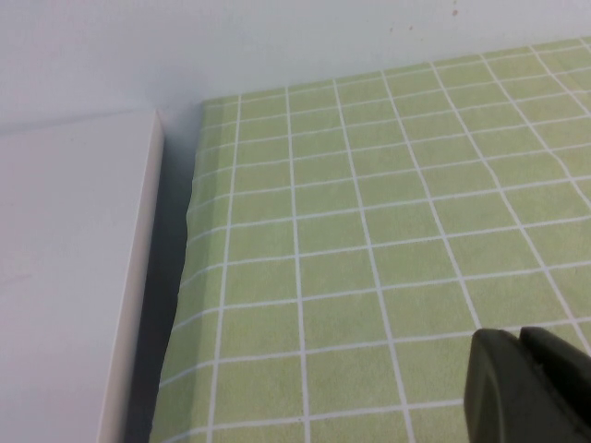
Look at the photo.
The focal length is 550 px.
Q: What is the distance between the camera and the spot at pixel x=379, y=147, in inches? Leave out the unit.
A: 17.4
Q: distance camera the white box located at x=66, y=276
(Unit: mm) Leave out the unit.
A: 375
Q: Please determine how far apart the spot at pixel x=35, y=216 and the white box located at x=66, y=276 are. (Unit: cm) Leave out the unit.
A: 8.8
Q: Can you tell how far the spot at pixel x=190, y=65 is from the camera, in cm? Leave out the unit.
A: 52.3
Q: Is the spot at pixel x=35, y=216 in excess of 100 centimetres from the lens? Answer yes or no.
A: No.
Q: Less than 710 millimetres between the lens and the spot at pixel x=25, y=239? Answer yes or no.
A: Yes.
